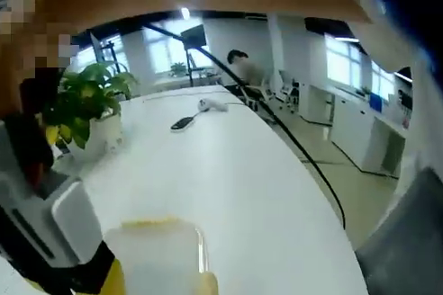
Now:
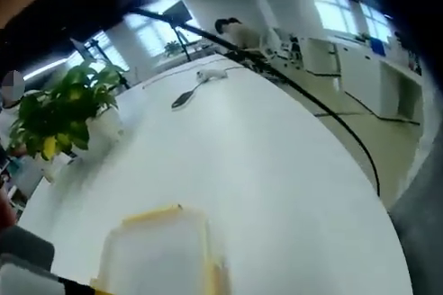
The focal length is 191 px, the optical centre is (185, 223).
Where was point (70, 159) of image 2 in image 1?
[61, 154]
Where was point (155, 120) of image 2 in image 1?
[152, 137]
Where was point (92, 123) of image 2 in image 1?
[95, 124]
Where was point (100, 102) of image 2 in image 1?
[106, 105]
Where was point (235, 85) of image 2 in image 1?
[233, 120]
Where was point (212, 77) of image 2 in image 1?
[212, 108]
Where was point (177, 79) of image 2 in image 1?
[179, 102]
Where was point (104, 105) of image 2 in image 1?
[110, 110]
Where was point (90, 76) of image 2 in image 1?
[106, 78]
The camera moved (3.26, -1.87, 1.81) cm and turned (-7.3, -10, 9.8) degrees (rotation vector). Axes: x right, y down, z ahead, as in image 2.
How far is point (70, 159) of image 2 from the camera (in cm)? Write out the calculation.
Same point in image 1: (61, 154)
Lens distortion: too large to triangulate
Depth ≈ 71.2 cm
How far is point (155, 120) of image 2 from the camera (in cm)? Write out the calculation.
Same point in image 1: (152, 137)
Lens distortion: too large to triangulate
Depth ≈ 51.8 cm
